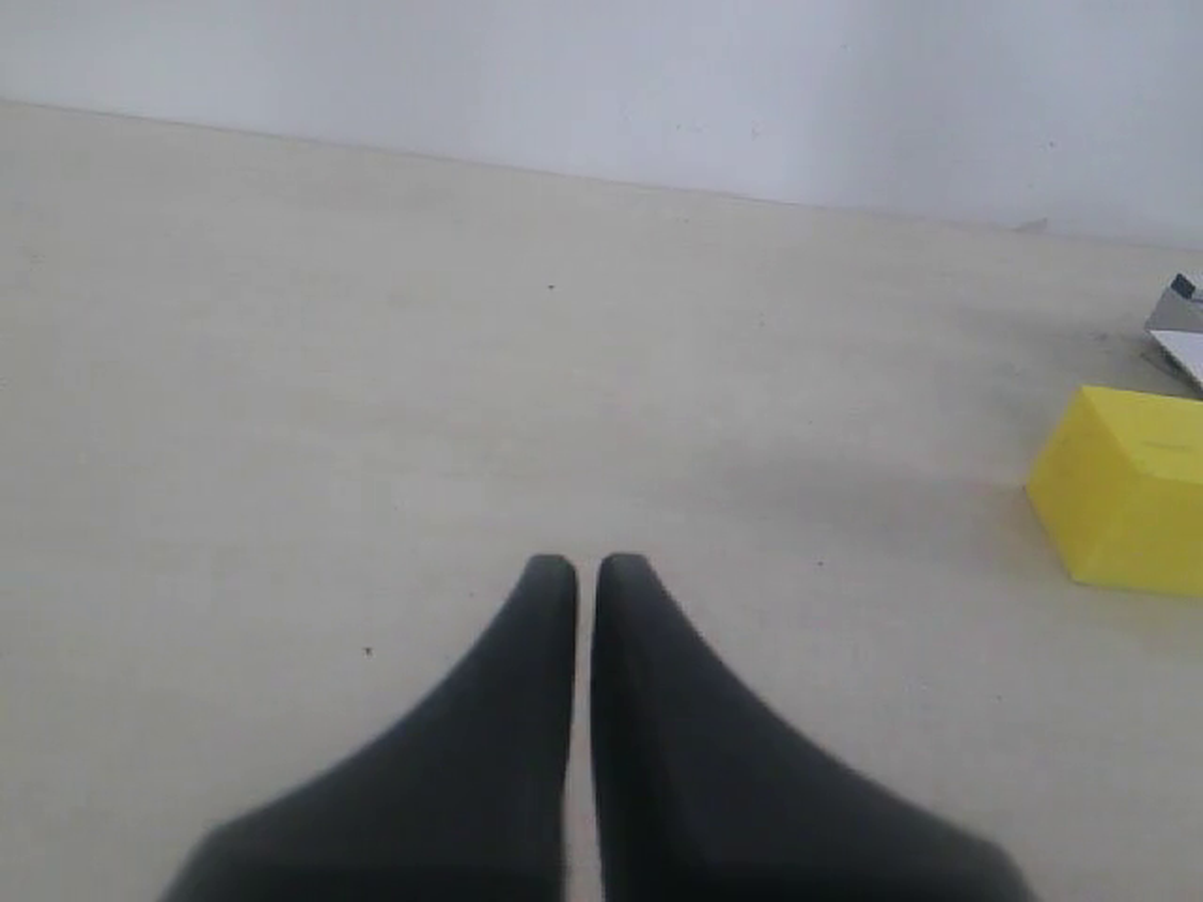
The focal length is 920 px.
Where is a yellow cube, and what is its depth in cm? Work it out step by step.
Pixel: (1117, 474)
Edges: (1115, 391), (1115, 585)
Apparent size = 585 − 391 = 194 px
Actual size ≈ 8.2 cm
Depth = focal length × actual size ÷ apparent size = 920 × 8.2 ÷ 194 = 38.9 cm
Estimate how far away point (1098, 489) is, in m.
0.38
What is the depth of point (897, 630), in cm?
35.2
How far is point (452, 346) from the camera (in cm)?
47.1
